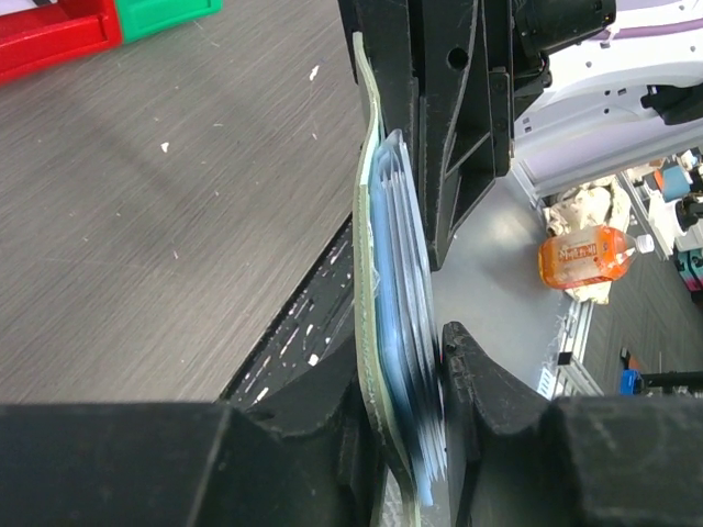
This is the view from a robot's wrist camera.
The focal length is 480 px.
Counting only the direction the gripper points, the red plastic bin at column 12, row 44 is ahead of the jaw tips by 26.1 centimetres.
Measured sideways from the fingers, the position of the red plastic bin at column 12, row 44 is 29.2 centimetres left.
